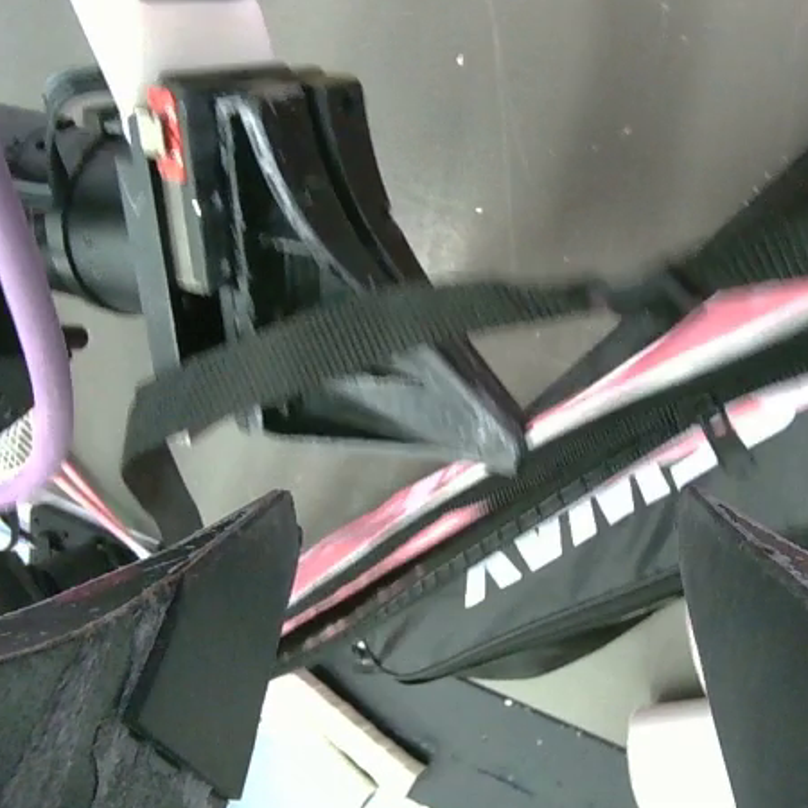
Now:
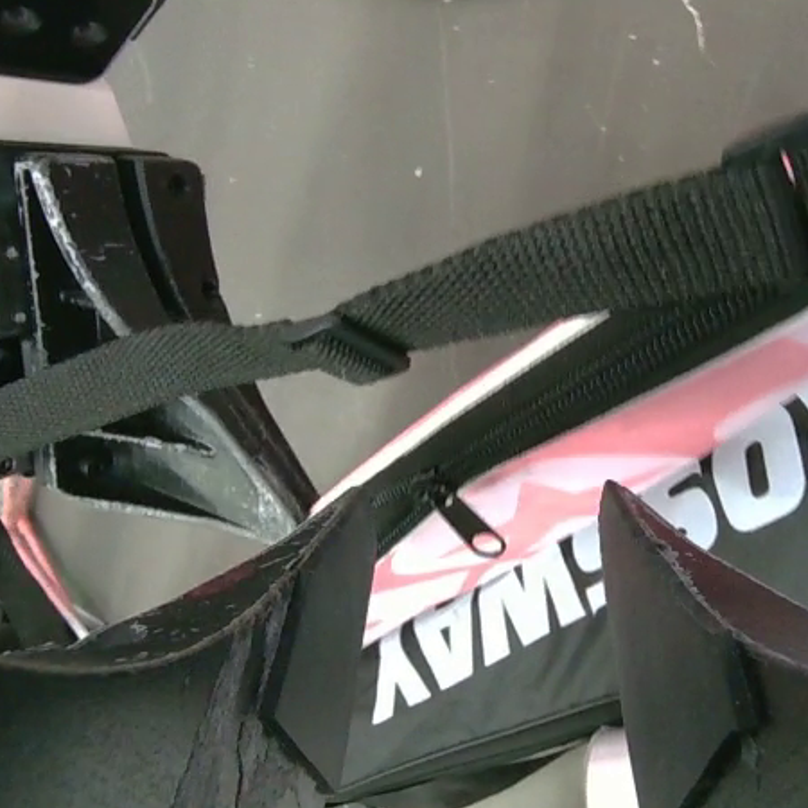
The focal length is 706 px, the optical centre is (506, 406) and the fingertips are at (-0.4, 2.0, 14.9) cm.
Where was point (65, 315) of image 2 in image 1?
[266, 259]
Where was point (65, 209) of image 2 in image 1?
[277, 153]
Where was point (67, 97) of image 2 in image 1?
[224, 16]
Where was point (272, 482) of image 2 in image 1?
[491, 408]
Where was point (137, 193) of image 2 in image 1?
[320, 121]
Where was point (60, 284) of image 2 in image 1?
[260, 228]
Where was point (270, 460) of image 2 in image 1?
[486, 388]
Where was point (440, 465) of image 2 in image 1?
[714, 388]
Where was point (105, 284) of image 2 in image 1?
[318, 229]
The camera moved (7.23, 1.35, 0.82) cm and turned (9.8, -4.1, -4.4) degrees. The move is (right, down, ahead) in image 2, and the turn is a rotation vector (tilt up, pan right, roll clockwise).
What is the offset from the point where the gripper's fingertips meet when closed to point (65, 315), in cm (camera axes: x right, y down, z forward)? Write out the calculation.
Match in image 1: (266, 259)
Lens distortion: small
Corrected for the turn = (266, 259) rotated by (-9.8, 4.1, 4.4) degrees = (333, 368)
Disparity in x = 333 − 65 = 268 px
Pixels from centre = 333 − 506 = -173 px
Depth = (focal length × move right − pixels from centre × move ahead) ÷ disparity = (706 × 7.23 − (-173) × 0.82) ÷ 268 = (5104.38 − (-141.86)) ÷ 268 = 5246.24 ÷ 268 = 19.6 cm
Right of the camera ≈ -12.4 cm
Down from the camera ≈ -2.6 cm
From the fingertips = (right, down, depth) − fingertips = (-12.4, -2.6, 19.6) − (-0.4, 2.0, 14.9) = (-12.0, -4.6, 4.7) cm
Between the fingers? no
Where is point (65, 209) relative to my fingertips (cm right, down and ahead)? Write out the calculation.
Match in image 1: (277, 153)
Lens distortion: small
Corrected for the turn = (277, 153) rotated by (-9.8, 4.1, 4.4) degrees = (355, 272)
Disparity in x = 355 − 65 = 290 px
Pixels from centre = 355 − 506 = -151 px
Depth = (focal length × move right − pixels from centre × move ahead) ÷ disparity = (706 × 7.23 − (-151) × 0.82) ÷ 290 = (5104.38 − (-123.82)) ÷ 290 = 5228.2 ÷ 290 = 18.0 cm
Right of the camera ≈ -11.4 cm
Down from the camera ≈ -5.1 cm
From the fingertips = (right, down, depth) − fingertips = (-11.4, -5.1, 18.0) − (-0.4, 2.0, 14.9) = (-11.0, -7.1, 3.1) cm
Between the fingers? no
